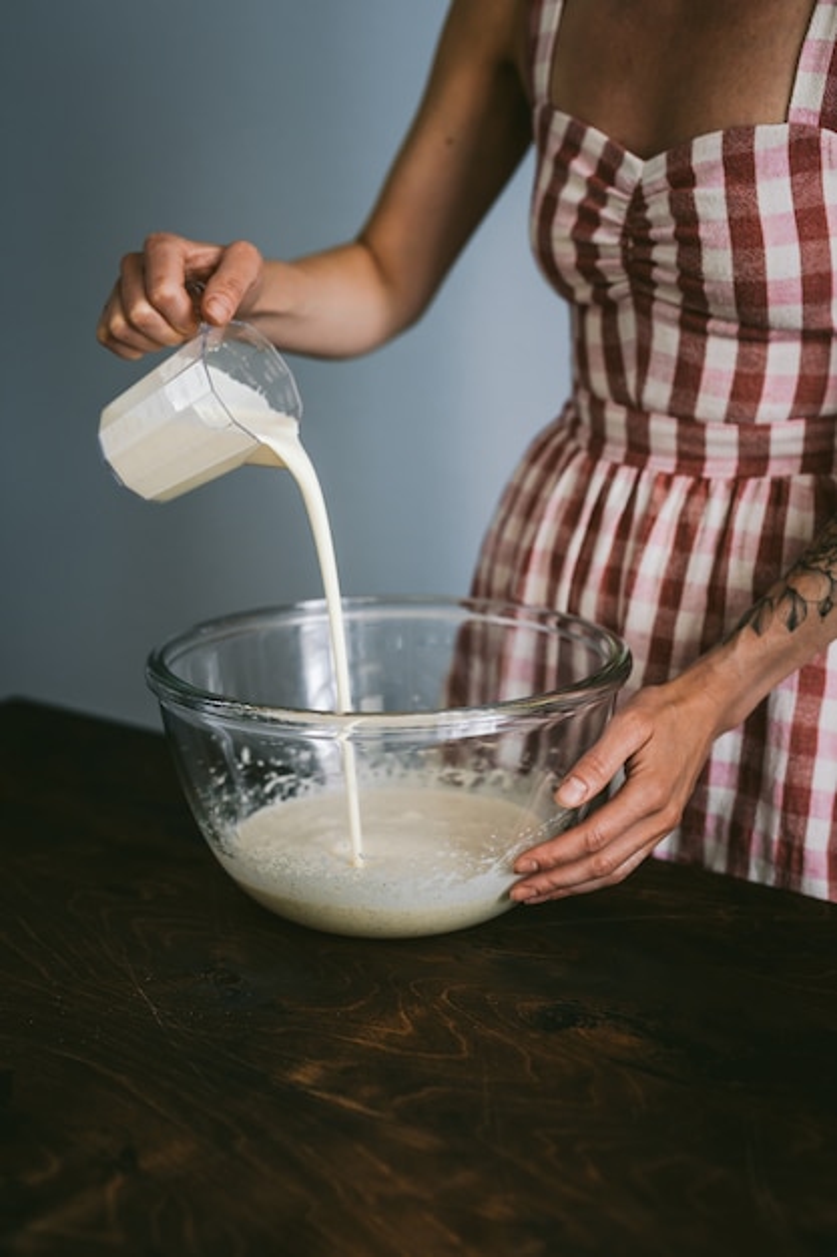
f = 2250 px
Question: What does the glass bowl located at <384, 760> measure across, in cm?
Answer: 22.0

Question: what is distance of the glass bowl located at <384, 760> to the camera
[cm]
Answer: 118.6

